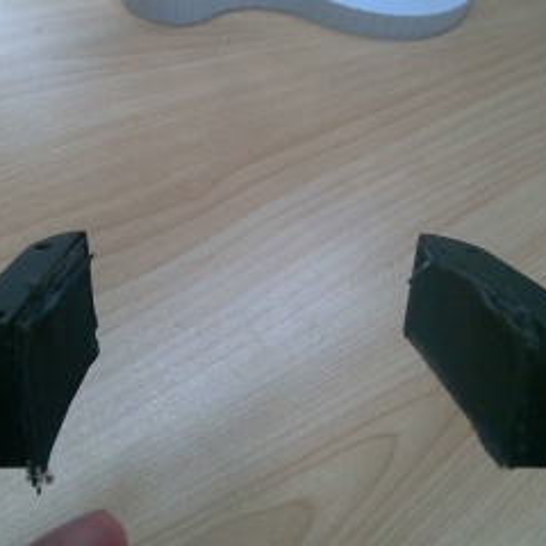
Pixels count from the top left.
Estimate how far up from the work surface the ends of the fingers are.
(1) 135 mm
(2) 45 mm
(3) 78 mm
(3)
